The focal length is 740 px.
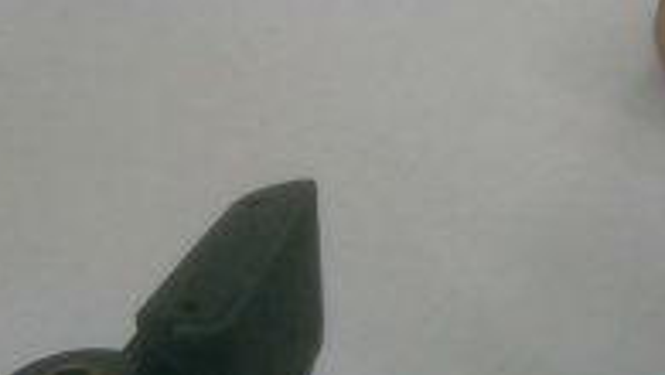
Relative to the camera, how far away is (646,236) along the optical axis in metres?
0.17

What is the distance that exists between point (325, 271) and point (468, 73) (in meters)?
0.08

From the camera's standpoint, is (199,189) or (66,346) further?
(199,189)

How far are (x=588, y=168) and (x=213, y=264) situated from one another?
0.13 meters

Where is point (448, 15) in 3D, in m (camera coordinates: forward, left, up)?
(0.250, -0.040, 0.059)

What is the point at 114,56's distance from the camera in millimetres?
276

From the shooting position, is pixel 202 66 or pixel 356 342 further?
pixel 202 66

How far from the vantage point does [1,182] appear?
236 mm

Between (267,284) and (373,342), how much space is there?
9.0 cm

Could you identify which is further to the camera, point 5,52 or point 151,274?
point 5,52

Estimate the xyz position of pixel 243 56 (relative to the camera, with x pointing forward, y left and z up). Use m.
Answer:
(0.260, 0.029, 0.044)

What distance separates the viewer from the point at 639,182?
17.9 centimetres

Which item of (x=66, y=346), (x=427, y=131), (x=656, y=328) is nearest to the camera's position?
(x=656, y=328)

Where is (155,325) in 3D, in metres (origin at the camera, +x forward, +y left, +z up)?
(0.071, 0.016, -0.013)

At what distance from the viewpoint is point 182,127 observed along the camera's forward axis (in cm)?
23.9

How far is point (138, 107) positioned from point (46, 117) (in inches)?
1.17

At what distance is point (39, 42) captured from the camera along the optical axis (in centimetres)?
29.2

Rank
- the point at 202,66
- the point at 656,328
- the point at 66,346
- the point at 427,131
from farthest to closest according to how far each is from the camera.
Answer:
the point at 202,66 → the point at 427,131 → the point at 66,346 → the point at 656,328

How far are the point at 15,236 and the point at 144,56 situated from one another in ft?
0.28

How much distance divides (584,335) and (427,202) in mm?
55

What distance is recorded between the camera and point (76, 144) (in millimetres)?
243

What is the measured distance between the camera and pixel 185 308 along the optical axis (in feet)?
0.24

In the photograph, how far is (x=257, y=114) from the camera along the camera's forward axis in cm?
23.5
